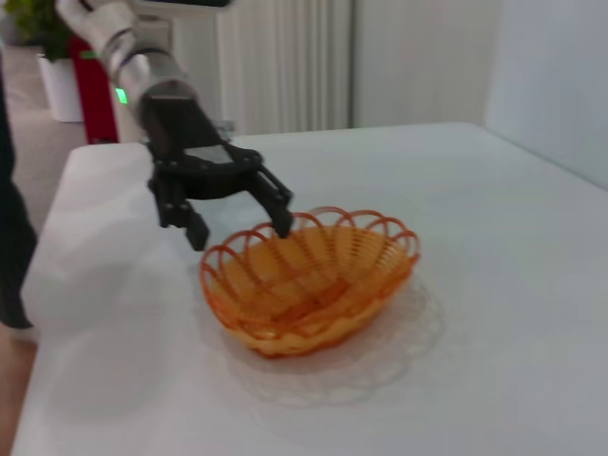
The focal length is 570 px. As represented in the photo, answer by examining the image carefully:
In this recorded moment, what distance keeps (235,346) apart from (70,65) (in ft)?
9.78

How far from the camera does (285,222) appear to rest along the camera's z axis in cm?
45.8

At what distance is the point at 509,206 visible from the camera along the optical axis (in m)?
0.62

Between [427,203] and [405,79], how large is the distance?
2.109ft

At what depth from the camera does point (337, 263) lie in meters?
0.48

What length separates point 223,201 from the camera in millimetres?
637

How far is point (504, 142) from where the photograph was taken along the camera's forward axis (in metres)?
0.83

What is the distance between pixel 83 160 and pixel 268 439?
0.57 metres

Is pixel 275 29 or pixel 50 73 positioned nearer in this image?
pixel 275 29

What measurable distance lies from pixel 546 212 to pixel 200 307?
1.236ft

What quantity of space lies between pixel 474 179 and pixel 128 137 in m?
2.03

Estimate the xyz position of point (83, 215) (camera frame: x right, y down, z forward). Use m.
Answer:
(-0.236, -0.015, 0.602)

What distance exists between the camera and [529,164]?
74.4 cm

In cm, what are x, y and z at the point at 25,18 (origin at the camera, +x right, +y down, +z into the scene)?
(-135.8, -100.5, 276.6)

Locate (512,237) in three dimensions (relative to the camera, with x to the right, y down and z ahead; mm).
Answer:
(193, 7, 551)

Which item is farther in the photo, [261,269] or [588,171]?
[588,171]

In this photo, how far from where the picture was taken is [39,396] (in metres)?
0.35

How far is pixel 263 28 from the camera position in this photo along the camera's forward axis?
142.3 cm

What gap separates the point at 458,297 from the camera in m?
0.45

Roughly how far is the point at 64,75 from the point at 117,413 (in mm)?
3063

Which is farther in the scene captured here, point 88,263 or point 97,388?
point 88,263

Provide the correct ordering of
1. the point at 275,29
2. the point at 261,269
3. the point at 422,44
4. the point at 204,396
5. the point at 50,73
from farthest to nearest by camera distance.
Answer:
the point at 50,73
the point at 275,29
the point at 422,44
the point at 261,269
the point at 204,396

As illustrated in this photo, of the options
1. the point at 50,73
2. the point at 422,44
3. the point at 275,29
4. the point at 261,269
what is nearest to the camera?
the point at 261,269
